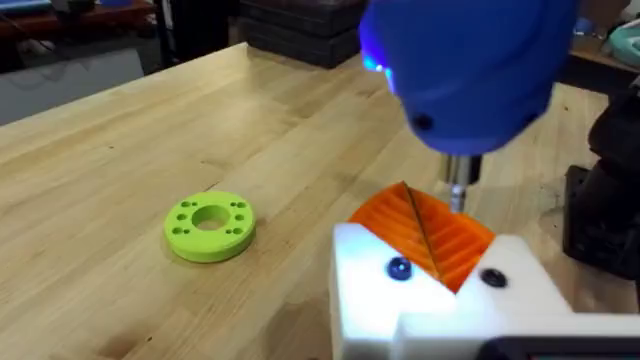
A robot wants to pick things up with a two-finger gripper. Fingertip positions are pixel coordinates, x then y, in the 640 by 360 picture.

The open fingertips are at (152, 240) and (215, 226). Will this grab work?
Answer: Yes

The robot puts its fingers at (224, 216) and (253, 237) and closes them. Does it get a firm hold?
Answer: No

